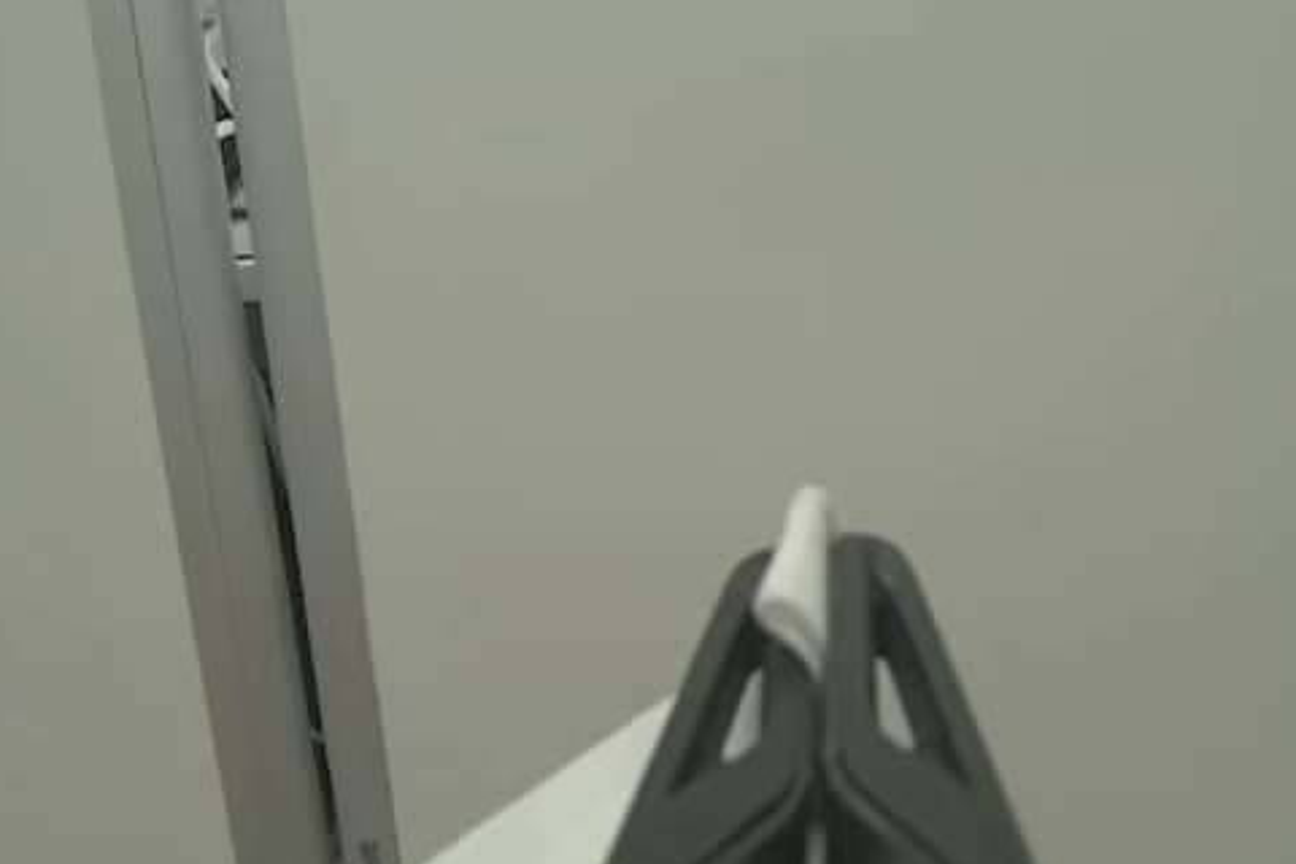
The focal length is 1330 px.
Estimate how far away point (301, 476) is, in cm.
51.7
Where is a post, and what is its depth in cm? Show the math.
Pixel: (211, 195)
Opposite edges: (120, 182), (304, 157)
Span in pixels = sqrt((304 - 120)^2 + (182 - 157)^2) = 186 px
Actual span: about 7.0 cm
Depth = focal length * actual span / span in pixels = 1330 * 7.0 / 186 = 50.1 cm
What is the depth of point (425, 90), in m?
0.496
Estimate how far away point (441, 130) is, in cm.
49.9
